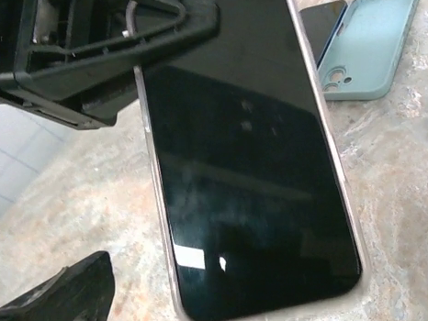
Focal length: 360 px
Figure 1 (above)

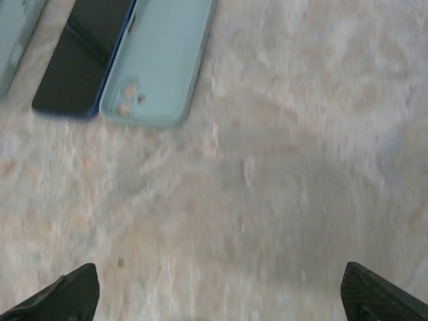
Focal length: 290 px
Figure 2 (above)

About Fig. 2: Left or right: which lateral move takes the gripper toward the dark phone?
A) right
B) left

B

